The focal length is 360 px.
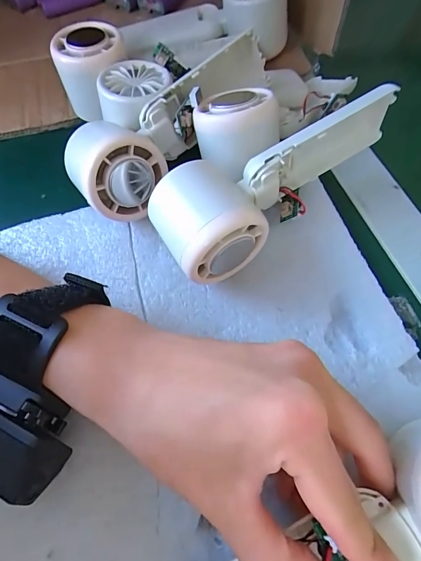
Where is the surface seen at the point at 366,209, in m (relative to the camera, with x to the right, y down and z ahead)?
(0.114, -0.052, 0.260)

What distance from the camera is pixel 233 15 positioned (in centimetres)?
30.3

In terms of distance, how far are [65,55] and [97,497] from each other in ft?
0.969

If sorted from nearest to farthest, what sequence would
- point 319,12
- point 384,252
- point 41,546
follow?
1. point 41,546
2. point 384,252
3. point 319,12

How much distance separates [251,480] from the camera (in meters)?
0.130

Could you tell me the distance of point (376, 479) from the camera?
15.1 centimetres

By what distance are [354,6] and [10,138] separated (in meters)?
0.485

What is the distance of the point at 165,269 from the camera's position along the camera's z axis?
0.234 meters

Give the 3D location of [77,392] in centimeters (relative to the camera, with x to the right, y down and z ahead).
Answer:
(-5.4, 4.6, 14.5)

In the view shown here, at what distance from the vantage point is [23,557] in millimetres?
165

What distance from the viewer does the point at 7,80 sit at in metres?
0.346

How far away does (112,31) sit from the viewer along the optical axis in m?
0.274

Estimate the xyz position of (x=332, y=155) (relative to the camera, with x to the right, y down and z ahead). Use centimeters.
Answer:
(8.2, -8.4, 23.8)

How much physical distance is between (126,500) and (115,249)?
0.147 meters

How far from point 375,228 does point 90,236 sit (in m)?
0.201

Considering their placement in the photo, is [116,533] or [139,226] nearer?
[116,533]

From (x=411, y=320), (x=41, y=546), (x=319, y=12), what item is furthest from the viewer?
(x=319, y=12)

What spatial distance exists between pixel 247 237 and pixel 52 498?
0.167 m

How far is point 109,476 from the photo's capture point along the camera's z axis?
18.1 cm

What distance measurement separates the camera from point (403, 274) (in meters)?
0.241

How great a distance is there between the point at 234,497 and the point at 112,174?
0.610ft

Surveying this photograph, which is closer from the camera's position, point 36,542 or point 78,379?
point 78,379

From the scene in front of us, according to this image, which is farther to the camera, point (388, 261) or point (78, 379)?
point (388, 261)
